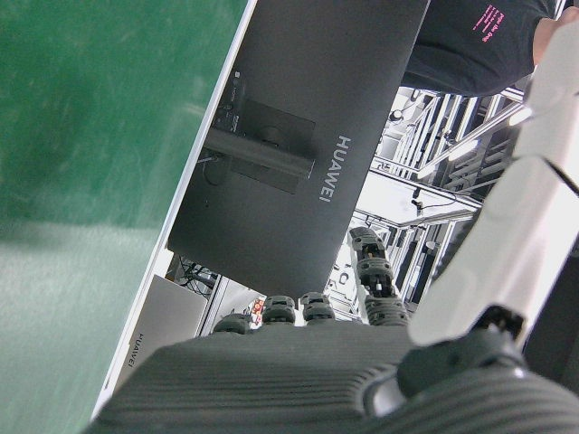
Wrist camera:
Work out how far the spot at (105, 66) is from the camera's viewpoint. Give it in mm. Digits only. 158
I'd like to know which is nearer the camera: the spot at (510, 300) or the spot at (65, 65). spot at (510, 300)
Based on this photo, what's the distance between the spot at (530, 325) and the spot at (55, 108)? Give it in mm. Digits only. 147
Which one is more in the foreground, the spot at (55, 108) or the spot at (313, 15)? spot at (55, 108)
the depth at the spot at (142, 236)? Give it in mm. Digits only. 250
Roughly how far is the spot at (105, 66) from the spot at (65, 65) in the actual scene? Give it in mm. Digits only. 23
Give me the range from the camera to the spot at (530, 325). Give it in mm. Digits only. 69
